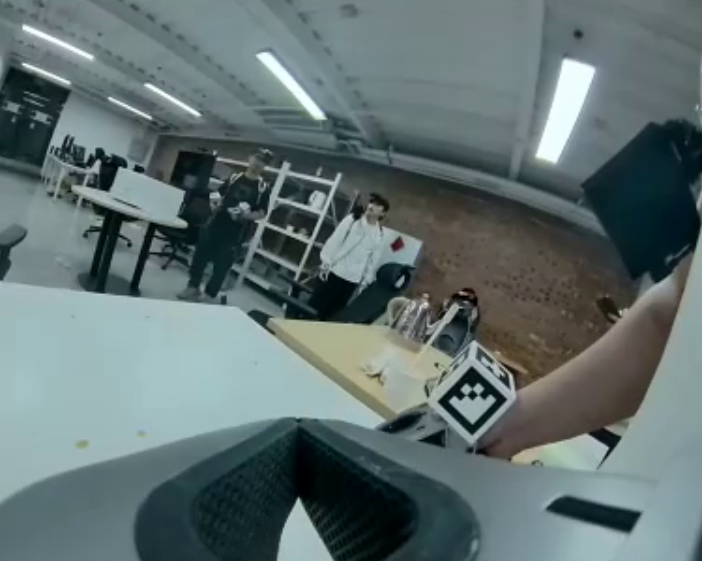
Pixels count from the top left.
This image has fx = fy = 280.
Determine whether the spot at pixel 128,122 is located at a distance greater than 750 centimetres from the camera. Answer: nope
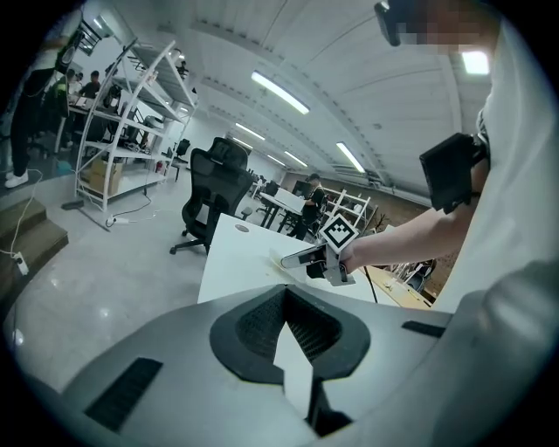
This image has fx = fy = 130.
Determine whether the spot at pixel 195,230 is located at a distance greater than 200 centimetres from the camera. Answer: nope
